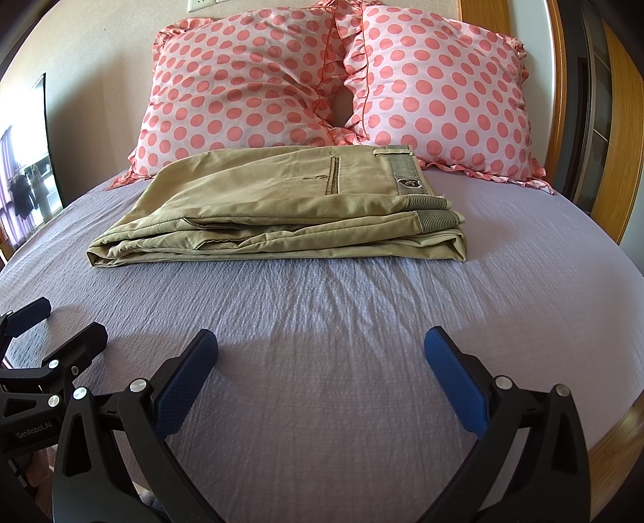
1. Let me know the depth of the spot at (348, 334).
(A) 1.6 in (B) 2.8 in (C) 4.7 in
(C) 4.7 in
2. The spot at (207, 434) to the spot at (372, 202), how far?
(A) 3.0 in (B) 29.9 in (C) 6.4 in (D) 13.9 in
(C) 6.4 in
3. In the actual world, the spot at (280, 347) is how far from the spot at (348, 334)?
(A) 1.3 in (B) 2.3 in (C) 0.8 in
(A) 1.3 in
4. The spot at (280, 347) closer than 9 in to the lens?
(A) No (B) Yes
(B) Yes
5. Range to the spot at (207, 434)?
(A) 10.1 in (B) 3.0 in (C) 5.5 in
(B) 3.0 in
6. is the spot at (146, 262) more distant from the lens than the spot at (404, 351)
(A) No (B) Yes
(B) Yes
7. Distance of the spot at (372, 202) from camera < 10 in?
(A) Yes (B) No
(A) Yes
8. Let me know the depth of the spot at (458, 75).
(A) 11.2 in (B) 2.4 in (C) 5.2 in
(A) 11.2 in
